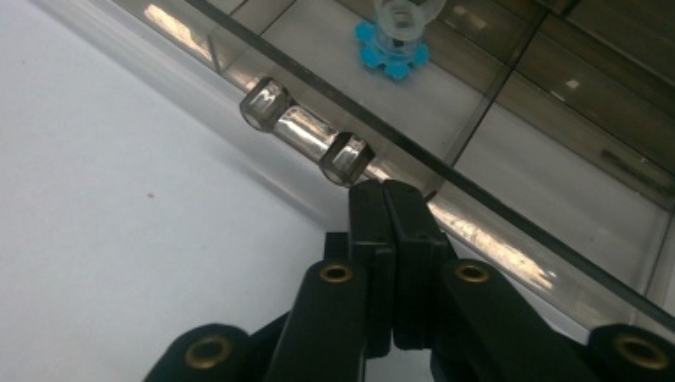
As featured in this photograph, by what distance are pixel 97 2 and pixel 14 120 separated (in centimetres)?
4.5

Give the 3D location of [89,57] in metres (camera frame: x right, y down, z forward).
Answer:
(-0.075, -0.040, 0.115)

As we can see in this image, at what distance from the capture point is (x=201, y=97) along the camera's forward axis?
11.6 cm

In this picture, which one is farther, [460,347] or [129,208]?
[129,208]

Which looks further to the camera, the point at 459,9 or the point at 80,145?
the point at 459,9

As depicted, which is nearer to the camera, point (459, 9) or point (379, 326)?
point (379, 326)

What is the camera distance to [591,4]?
8.9cm

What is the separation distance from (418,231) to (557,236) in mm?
72

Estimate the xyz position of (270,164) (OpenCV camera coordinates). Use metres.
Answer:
(-0.019, -0.008, 0.109)

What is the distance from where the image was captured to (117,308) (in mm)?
96

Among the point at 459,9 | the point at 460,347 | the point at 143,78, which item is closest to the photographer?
the point at 460,347

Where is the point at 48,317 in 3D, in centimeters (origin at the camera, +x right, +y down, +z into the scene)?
(-7.1, 3.1, 9.4)

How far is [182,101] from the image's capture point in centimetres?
11.5

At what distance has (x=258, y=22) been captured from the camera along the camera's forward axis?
12.6cm

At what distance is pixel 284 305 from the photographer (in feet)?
0.339

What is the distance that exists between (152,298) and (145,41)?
0.078 meters

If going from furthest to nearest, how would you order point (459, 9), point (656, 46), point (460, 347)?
point (459, 9), point (656, 46), point (460, 347)

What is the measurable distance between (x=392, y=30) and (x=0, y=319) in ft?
0.425

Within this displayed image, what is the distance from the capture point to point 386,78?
127 mm

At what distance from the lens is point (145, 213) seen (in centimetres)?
10.4

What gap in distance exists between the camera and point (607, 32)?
0.304 feet

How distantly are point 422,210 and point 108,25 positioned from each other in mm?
112

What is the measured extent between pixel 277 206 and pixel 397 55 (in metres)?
0.062
